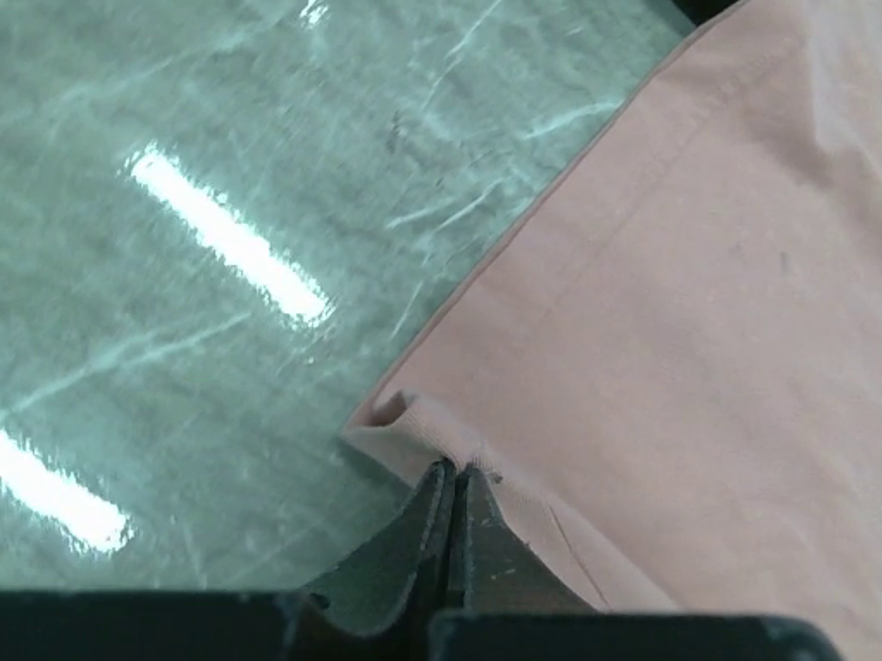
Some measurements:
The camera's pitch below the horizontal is 72°.
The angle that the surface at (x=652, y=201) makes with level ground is 0°.
